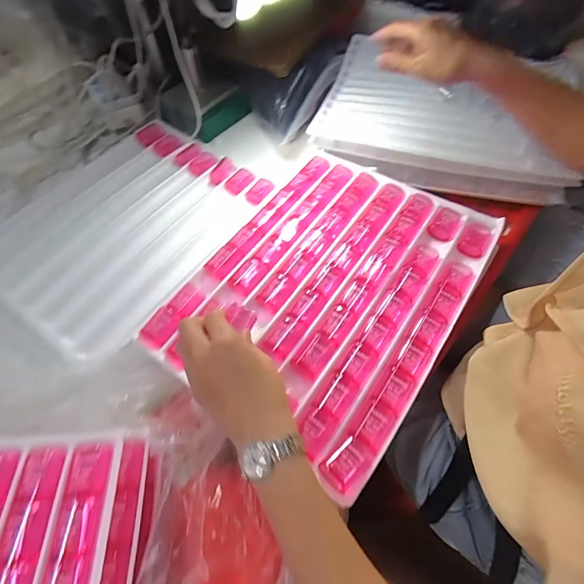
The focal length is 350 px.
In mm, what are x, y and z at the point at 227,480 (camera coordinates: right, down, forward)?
(-65, 191, 354)

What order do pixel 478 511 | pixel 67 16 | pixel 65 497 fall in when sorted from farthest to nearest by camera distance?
pixel 67 16
pixel 478 511
pixel 65 497

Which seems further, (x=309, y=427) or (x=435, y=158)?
(x=435, y=158)

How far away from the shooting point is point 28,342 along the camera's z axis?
1.484 feet

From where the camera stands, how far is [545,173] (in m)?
0.49

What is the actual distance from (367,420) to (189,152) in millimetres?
529

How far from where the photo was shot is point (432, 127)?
1.801ft

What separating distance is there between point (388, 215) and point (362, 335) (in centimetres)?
18.8

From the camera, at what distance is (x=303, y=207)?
49.3cm

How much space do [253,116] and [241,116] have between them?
0.04 m

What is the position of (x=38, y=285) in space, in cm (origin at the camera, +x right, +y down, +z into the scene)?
(-34.9, -0.8, 48.2)

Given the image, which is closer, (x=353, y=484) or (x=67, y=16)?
(x=353, y=484)

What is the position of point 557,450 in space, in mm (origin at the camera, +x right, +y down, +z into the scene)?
(166, 99, 219)

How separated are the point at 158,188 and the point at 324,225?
29.0 cm

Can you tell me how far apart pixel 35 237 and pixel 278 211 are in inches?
14.07

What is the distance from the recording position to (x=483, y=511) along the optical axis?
363 mm

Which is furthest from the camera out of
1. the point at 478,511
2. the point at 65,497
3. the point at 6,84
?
the point at 6,84

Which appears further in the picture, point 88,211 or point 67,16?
point 67,16

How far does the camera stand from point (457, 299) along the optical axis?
405mm

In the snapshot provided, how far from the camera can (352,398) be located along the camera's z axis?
1.138 ft

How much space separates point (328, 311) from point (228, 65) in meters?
0.52

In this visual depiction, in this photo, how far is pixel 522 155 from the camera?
1.622ft

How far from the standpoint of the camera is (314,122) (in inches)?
22.11
